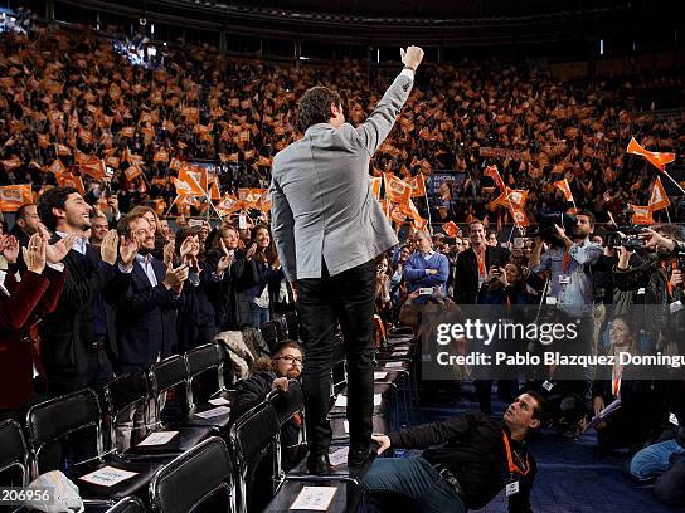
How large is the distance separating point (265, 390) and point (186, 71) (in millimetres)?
17538

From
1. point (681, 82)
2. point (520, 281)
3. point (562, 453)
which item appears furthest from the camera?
point (681, 82)

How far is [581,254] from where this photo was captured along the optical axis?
19.5ft

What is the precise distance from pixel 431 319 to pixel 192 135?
1073 cm

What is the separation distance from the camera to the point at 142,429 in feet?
13.7

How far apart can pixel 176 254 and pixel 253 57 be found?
732 inches

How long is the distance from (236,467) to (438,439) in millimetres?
1331

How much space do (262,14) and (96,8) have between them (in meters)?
5.32

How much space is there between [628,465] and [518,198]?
29.0ft

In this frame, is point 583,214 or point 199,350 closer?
point 199,350

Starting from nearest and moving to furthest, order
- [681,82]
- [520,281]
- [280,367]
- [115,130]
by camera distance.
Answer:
1. [280,367]
2. [520,281]
3. [115,130]
4. [681,82]

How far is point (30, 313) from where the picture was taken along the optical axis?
3046mm

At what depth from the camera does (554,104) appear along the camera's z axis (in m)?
21.3

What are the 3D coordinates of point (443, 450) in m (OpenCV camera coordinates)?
(0.58, 1.11, 3.77)

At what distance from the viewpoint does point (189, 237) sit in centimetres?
472

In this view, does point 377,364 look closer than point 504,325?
Yes

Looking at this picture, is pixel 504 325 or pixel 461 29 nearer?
pixel 504 325

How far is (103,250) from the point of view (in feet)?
11.9

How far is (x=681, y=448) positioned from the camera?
4.66 metres

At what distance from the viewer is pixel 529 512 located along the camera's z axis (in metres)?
3.67

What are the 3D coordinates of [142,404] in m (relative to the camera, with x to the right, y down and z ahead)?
(-1.27, 0.94, 4.23)

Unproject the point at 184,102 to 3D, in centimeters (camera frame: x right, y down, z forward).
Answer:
(-433, -423, 1813)

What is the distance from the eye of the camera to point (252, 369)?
14.7 ft
